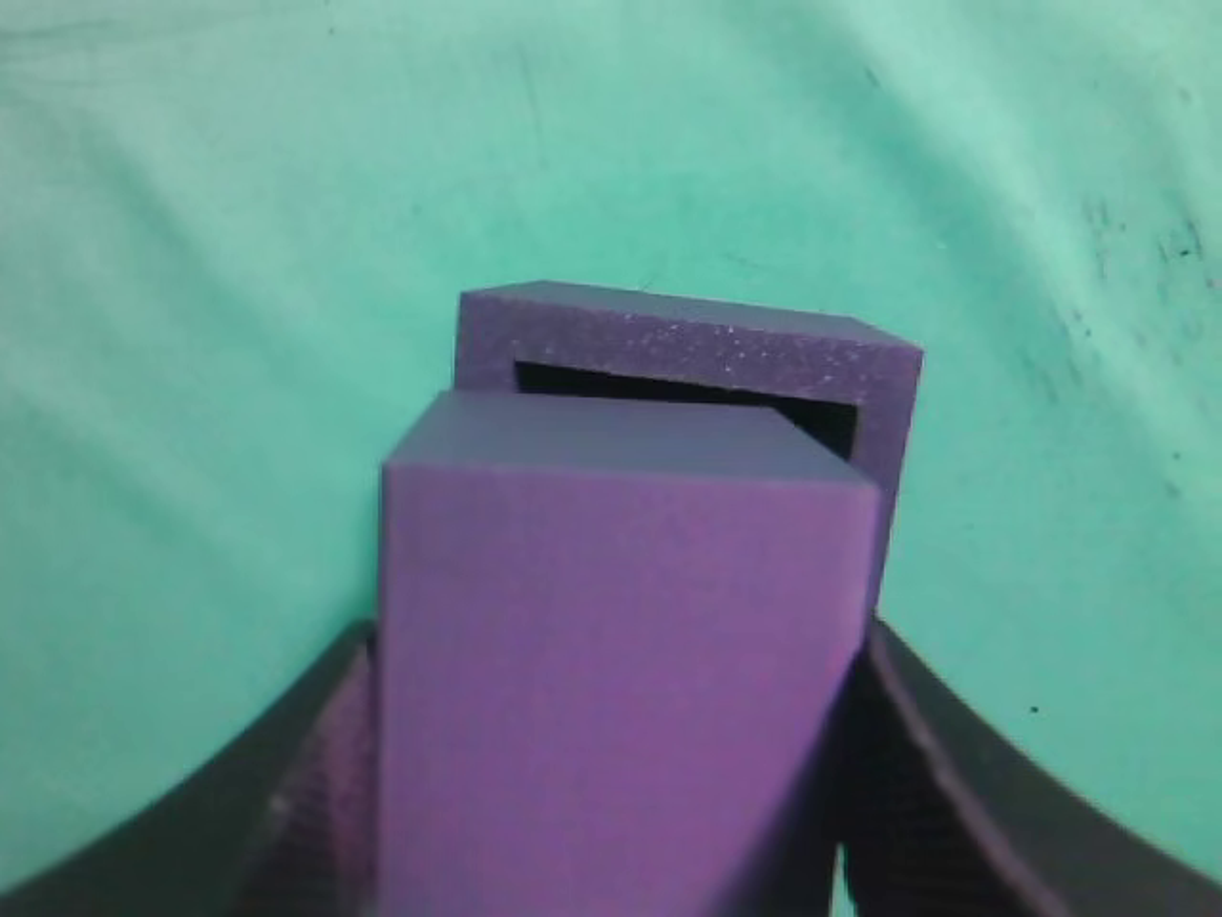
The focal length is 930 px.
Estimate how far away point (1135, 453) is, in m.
0.232
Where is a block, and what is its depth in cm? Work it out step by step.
Pixel: (625, 583)
Endpoints: (378, 652), (850, 663)
Apparent span = sqrt((850 - 378)^2 + (663 - 652)^2) = 472 px
Real span: about 5.4 cm
Depth = focal length * real span / apparent span = 930 * 5.4 / 472 = 10.6 cm
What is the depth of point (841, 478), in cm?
10.8
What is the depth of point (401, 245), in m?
0.246
